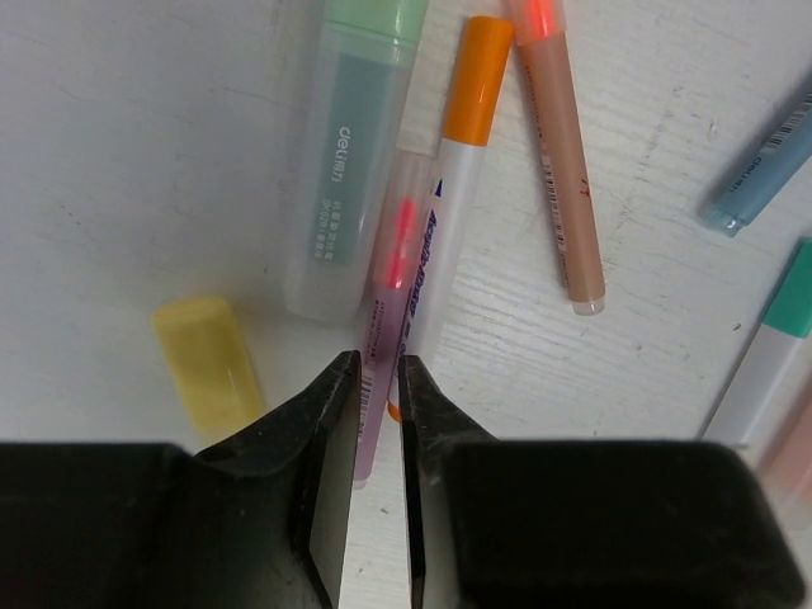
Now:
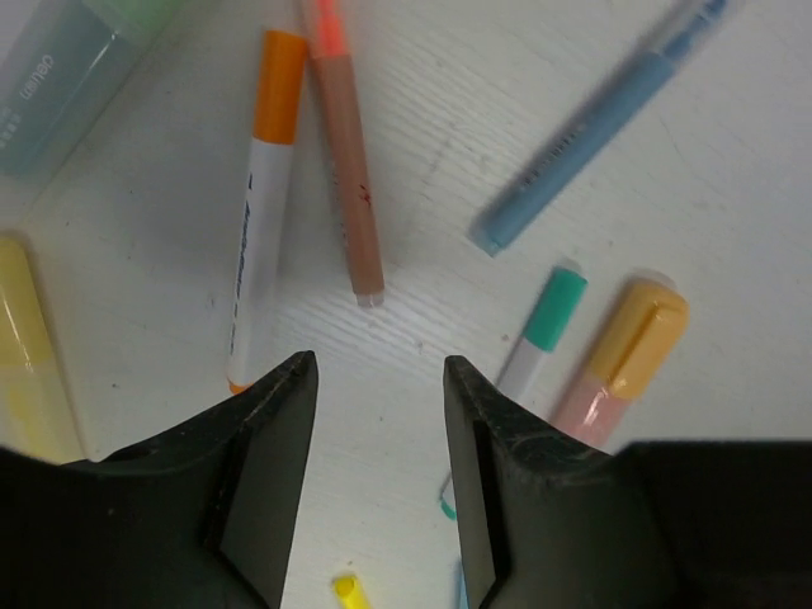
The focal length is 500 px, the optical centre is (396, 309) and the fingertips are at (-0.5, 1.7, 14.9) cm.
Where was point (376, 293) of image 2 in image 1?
[597, 298]
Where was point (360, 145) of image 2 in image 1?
[577, 133]
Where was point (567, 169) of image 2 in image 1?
out of view
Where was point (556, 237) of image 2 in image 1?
[804, 203]
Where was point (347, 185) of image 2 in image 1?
[562, 181]
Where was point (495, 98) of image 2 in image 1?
[726, 50]
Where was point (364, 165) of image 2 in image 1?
[582, 155]
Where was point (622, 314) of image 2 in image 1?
out of view
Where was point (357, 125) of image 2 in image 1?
[573, 111]
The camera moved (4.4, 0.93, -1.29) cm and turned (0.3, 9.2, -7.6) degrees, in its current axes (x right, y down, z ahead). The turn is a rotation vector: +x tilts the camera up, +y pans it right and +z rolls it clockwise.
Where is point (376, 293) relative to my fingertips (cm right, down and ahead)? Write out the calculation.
Match in image 1: (597, 298)
Lens distortion: small
Without the rotation = (597, 298) rotated by (-0.3, -9.2, 7.6) degrees = (508, 321)
Disparity in x = 508 - 376 = 132 px
Pixels from centre = 508 - 396 = 112 px
Depth = (focal length · move right - pixels from centre · move ahead) / disparity = (500 · 4.4 - 112 · (-1.29)) / 132 = (2200 - (-144.48)) / 132 = 2344.48 / 132 = 17.8 cm
Right of the camera = (x - centre x) · depth / focal length = (376 - 396) · 17.8 / 500 = -0.7 cm
Down from the camera = (y - centre y) · depth / focal length = (293 - 309) · 17.8 / 500 = -0.6 cm
Offset = (right, down, depth) - fingertips = (-0.7, -0.6, 17.8) - (-0.5, 1.7, 14.9) = (-0.2, -2.3, 2.9) cm
Between the fingers? no
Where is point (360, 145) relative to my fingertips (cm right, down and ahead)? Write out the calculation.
Match in image 1: (577, 133)
Lens distortion: small
Without the rotation = (577, 133) rotated by (-0.3, -9.2, 7.6) degrees = (511, 163)
Disparity in x = 511 - 360 = 151 px
Pixels from centre = 511 - 396 = 115 px
Depth = (focal length · move right - pixels from centre · move ahead) / disparity = (500 · 4.4 - 115 · (-1.29)) / 151 = (2200 - (-148.35)) / 151 = 2348.35 / 151 = 15.6 cm
Right of the camera = (x - centre x) · depth / focal length = (360 - 396) · 15.6 / 500 = -1.1 cm
Down from the camera = (y - centre y) · depth / focal length = (145 - 309) · 15.6 / 500 = -5.1 cm
Offset = (right, down, depth) - fingertips = (-1.1, -5.1, 15.6) - (-0.5, 1.7, 14.9) = (-0.6, -6.8, 0.7) cm
Between the fingers? no
